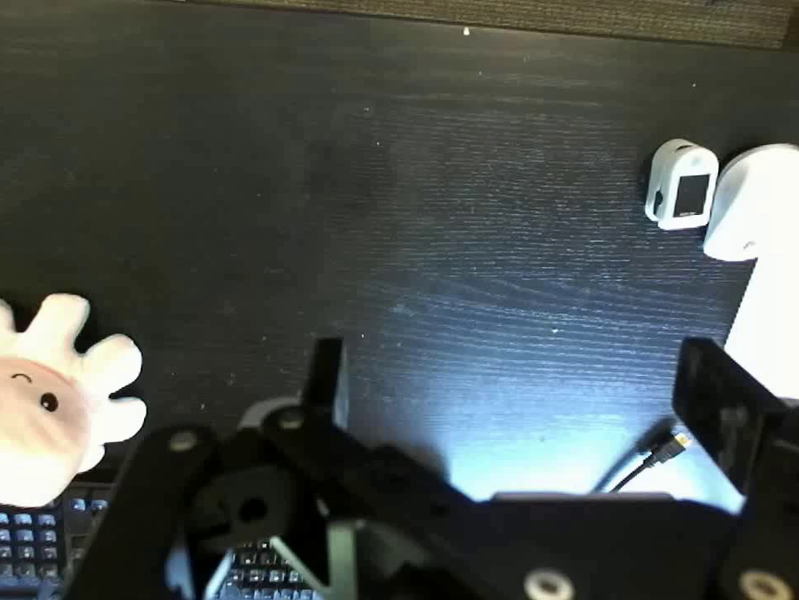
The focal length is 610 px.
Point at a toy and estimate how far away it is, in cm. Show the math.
Pixel: (17, 415)
Endpoints: (26, 328), (30, 505)
Span in pixels = √((30 − 26)² + (505 − 328)²) = 177 px
Actual span ≈ 12.8 cm
Depth = focal length × actual span ÷ span in pixels = 610 × 12.8 ÷ 177 = 44.1 cm
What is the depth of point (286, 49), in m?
0.401
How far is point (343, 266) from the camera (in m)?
0.481
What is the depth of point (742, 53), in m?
0.431
